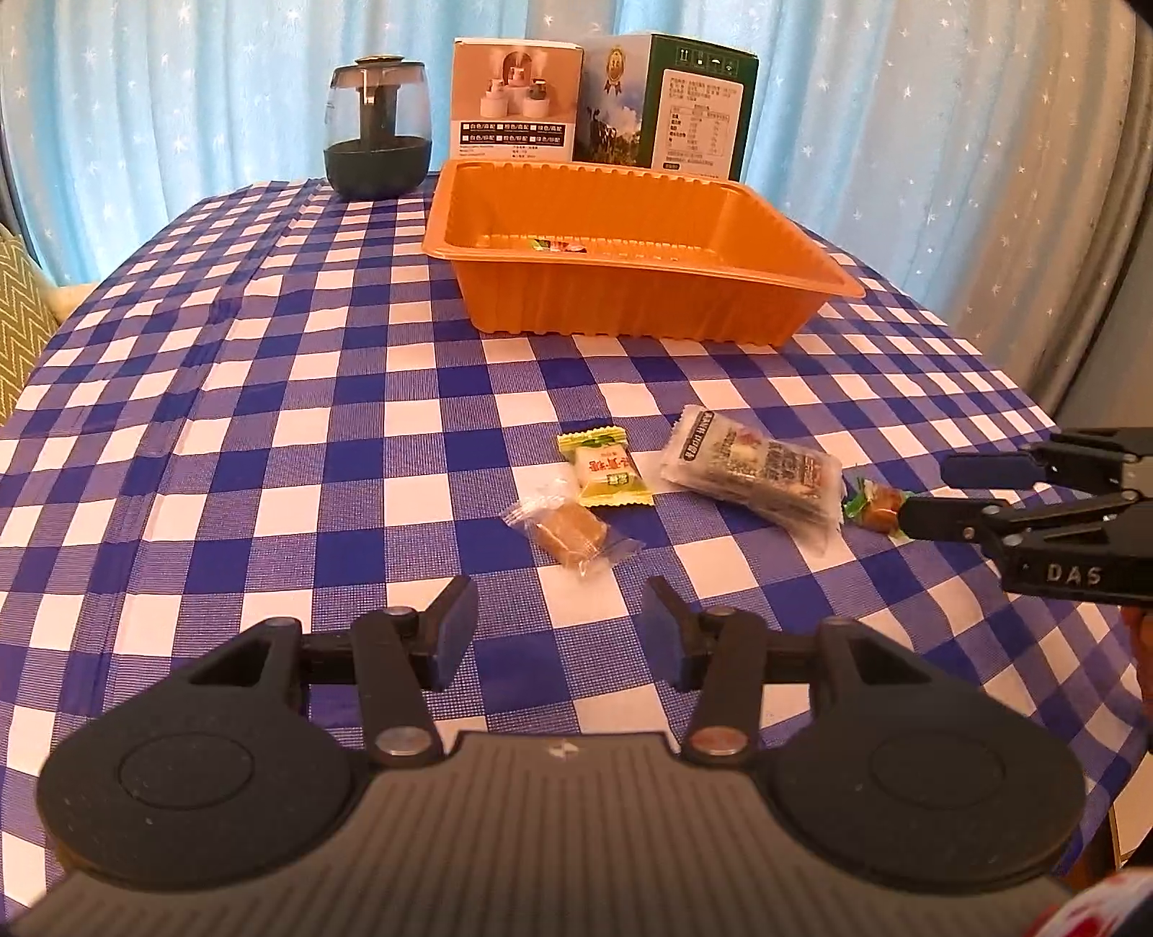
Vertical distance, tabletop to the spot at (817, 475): 2.0 cm
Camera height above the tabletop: 16.8 cm
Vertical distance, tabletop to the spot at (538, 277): 4.5 cm
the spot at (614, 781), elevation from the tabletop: 10.5 cm
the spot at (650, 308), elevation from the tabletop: 2.5 cm
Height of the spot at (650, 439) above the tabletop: 0.0 cm
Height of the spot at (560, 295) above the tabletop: 3.2 cm
